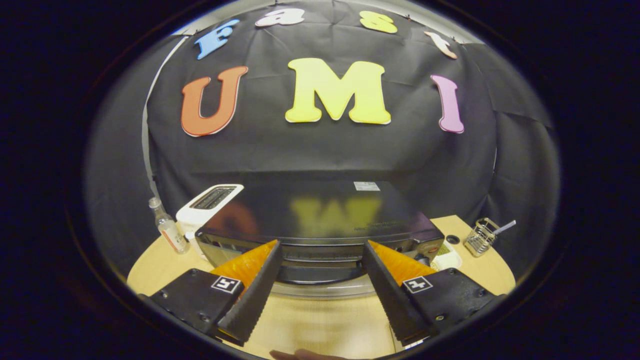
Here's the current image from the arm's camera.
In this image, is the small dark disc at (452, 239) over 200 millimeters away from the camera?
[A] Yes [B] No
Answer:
[A]
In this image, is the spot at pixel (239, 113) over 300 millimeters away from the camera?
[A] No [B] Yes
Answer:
[B]
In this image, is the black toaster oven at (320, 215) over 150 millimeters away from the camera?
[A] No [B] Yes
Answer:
[B]
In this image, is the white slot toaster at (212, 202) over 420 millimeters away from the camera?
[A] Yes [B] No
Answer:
[B]
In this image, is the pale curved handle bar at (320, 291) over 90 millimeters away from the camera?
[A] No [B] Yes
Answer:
[B]
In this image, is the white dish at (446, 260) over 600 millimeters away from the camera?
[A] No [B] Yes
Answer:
[A]
